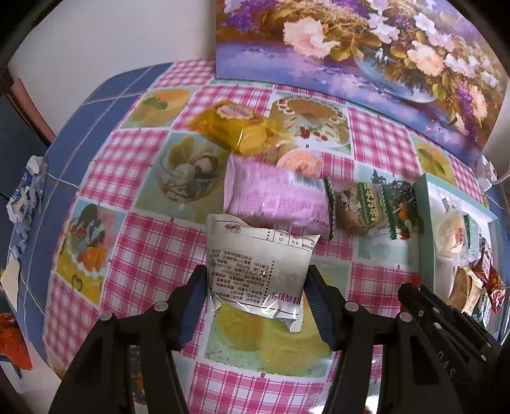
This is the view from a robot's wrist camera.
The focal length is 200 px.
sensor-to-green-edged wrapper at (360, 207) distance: 17.0 centimeters
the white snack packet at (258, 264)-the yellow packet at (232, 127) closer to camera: the white snack packet
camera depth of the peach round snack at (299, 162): 17.6 centimeters
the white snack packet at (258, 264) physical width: 5.8 centimeters
